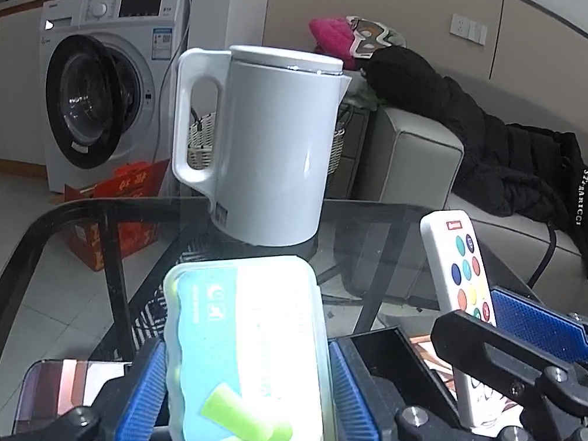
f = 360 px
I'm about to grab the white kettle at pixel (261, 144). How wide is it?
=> I'd put it at 7 inches.
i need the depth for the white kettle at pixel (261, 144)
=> 15 inches or so.
